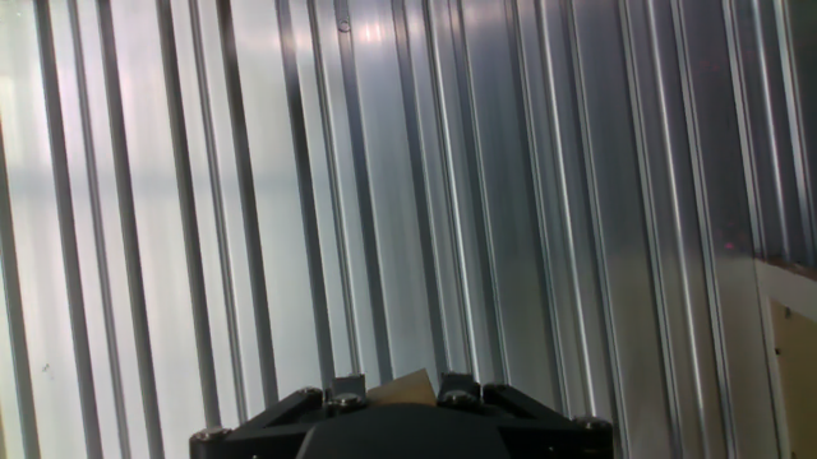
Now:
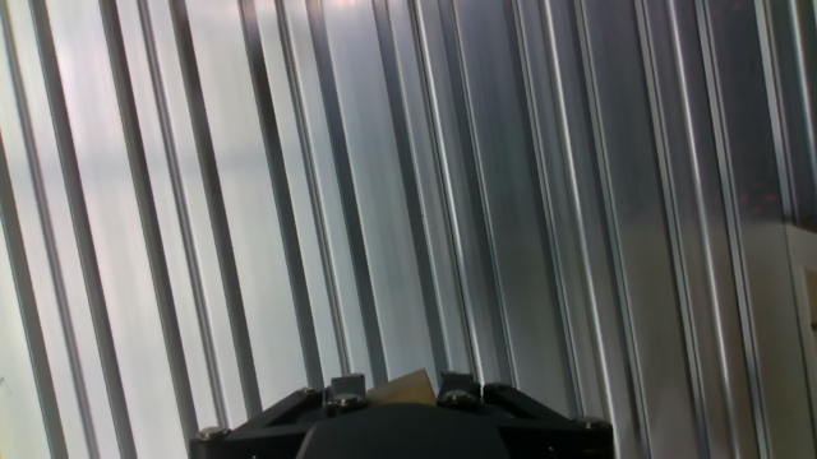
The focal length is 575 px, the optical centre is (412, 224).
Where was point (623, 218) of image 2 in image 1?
[610, 248]
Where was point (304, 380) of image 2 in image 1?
[318, 381]
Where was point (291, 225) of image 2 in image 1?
[316, 241]
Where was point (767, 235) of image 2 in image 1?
[738, 268]
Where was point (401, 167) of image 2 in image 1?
[415, 195]
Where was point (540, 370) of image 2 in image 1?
[533, 381]
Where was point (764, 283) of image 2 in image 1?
[734, 311]
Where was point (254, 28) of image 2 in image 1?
[293, 69]
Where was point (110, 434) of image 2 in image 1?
[143, 424]
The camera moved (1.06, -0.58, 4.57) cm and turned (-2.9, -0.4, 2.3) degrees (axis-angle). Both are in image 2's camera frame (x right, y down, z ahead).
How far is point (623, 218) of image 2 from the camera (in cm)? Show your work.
Match in image 1: (610, 248)
Lens distortion: small
Corrected for the turn = (610, 248) rotated by (2.9, 0.4, -2.3) degrees = (615, 211)
Parallax in x = 615 - 623 = -8 px, too small to triangulate
Depth: about 36.8 cm
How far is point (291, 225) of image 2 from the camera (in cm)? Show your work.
Match in image 1: (316, 241)
Lens distortion: small
Corrected for the turn = (316, 241) rotated by (2.9, 0.4, -2.3) degrees = (320, 216)
Parallax in x = 320 - 291 = 29 px
Pixels from centre = 320 - 412 = -92 px
Depth = (focal length * move right - pixels from centre * move ahead) / parallax = (575 * 1.06 - (-92) * 4.57) / 29 = (609.5 - (-420.44)) / 29 = 1029.94 / 29 = 35.5 cm
